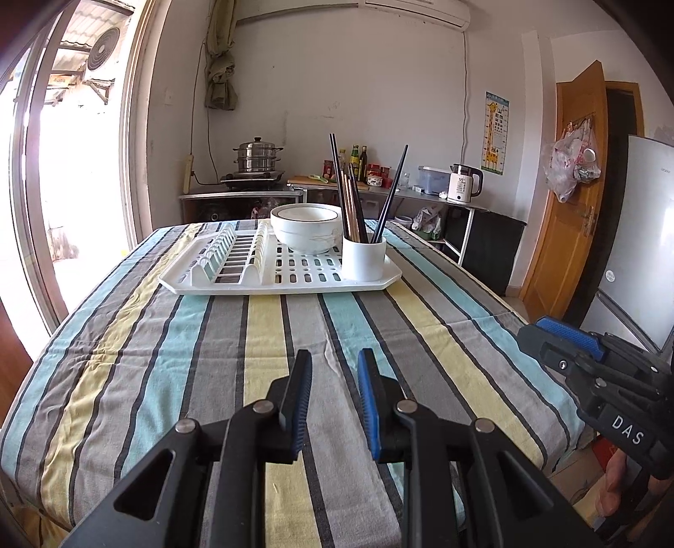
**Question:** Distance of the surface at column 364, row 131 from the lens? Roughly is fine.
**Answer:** Maybe 151 cm.

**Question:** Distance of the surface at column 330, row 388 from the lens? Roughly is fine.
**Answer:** Maybe 22 cm.

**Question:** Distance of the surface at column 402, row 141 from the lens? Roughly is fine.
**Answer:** Maybe 154 cm.

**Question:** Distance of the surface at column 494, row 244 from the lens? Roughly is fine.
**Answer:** Maybe 170 cm.

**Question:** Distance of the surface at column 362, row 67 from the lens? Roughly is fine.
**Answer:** Maybe 128 cm.

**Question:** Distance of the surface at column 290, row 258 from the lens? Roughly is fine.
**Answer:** Maybe 46 cm.

